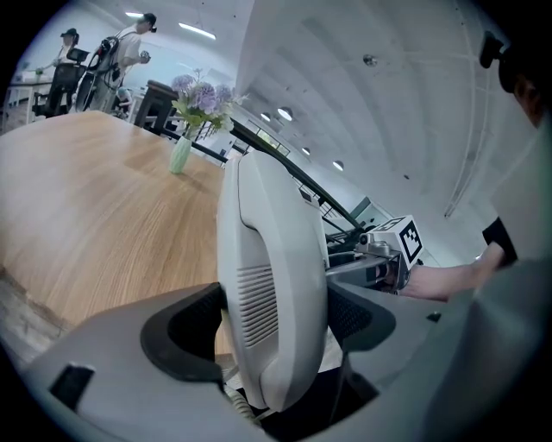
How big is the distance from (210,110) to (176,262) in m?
0.358

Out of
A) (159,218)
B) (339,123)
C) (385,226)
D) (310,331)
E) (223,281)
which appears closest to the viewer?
(310,331)

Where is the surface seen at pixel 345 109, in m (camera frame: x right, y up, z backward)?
(2.097, 3.381, -2.905)

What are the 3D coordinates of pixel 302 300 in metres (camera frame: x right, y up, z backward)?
(0.017, -0.051, -0.076)

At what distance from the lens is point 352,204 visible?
6003 millimetres

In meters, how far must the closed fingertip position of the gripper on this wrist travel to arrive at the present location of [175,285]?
0.185

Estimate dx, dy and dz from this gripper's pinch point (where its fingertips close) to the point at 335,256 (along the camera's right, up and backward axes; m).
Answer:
(0.102, -0.012, -0.115)

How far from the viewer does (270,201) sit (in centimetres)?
9.2

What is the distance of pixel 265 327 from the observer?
8.4 centimetres

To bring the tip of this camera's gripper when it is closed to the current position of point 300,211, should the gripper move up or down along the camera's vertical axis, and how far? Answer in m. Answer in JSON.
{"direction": "up", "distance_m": 0.061}

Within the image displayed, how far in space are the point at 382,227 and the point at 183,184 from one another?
1.769 feet

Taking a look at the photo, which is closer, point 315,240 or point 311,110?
point 315,240

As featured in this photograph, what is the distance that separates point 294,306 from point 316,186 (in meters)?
1.154

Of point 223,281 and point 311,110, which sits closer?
point 223,281

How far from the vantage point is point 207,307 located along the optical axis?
0.075 metres

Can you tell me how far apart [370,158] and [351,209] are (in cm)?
275.9

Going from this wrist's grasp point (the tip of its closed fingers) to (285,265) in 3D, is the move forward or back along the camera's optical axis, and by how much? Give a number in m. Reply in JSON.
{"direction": "back", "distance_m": 0.030}

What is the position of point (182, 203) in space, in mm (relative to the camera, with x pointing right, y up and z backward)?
(-251, 50, -306)

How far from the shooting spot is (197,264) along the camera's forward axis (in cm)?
22.0

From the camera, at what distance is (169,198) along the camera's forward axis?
0.938 feet

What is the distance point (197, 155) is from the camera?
605mm

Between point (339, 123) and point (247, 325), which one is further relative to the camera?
point (339, 123)

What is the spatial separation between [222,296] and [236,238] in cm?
5.0

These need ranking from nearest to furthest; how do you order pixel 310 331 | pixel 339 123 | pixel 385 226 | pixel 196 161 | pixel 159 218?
pixel 310 331
pixel 385 226
pixel 159 218
pixel 196 161
pixel 339 123

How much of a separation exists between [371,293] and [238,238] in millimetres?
98

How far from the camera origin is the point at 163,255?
0.185 metres

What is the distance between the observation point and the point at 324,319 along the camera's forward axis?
8.1 centimetres
